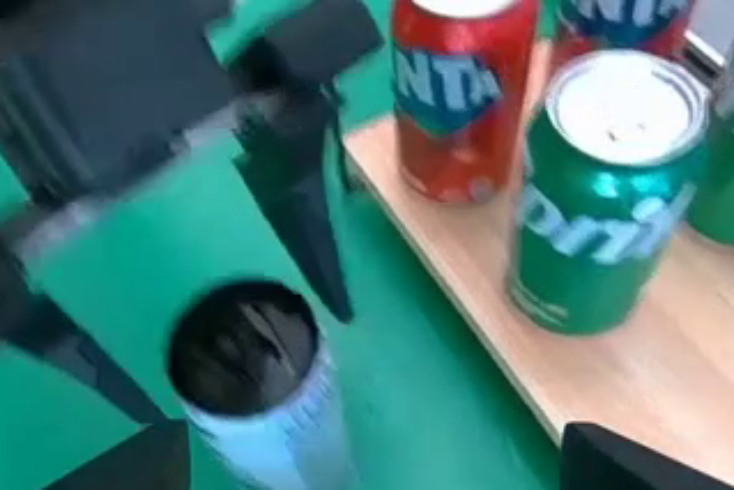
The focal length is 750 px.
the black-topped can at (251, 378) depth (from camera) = 27.1 centimeters
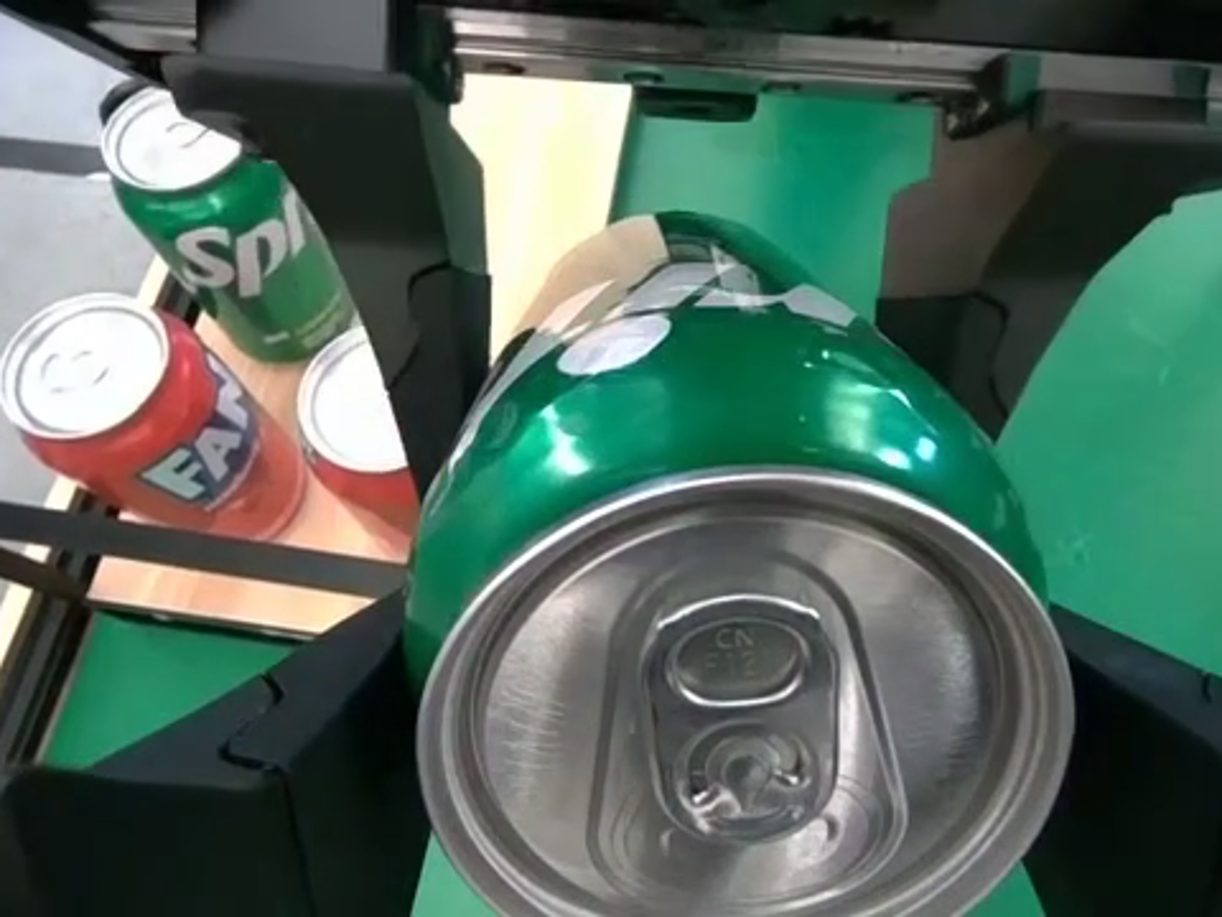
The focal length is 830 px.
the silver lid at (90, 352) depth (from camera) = 27.1 centimeters
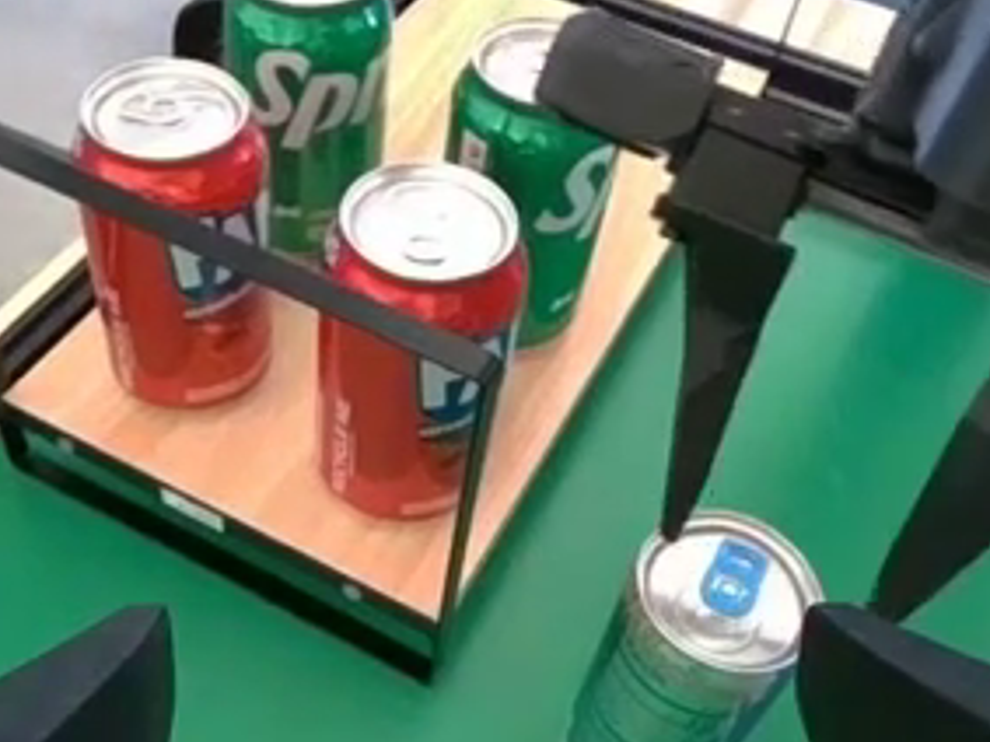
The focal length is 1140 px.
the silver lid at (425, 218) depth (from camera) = 35.3 centimeters
